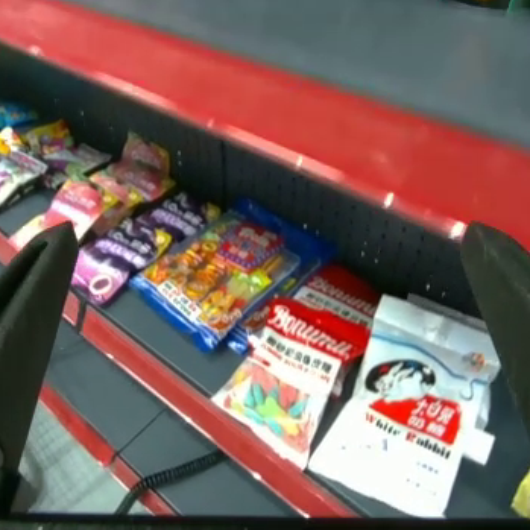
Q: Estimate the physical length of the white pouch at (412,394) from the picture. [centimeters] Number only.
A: 22
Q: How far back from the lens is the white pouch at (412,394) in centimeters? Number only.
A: 53
